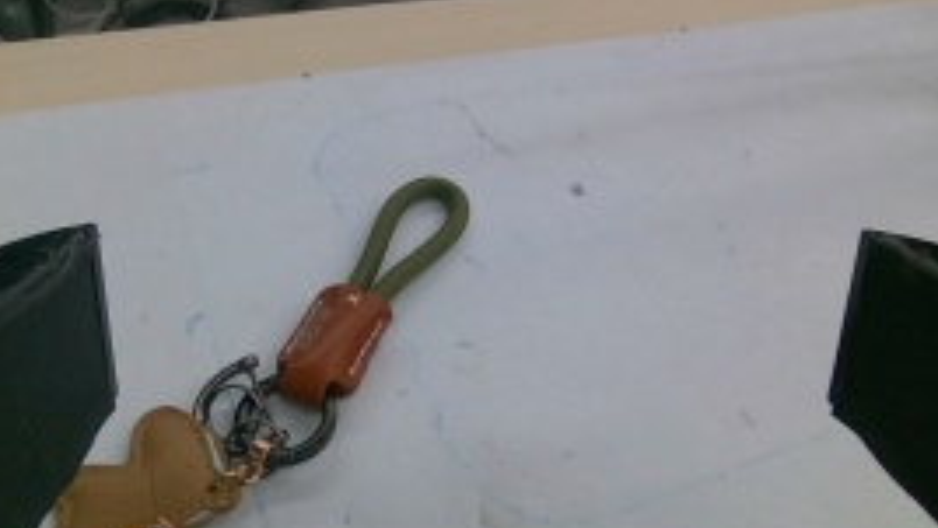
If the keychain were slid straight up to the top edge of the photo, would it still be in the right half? no
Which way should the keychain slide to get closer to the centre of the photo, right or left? right
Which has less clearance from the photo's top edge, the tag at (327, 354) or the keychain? the tag
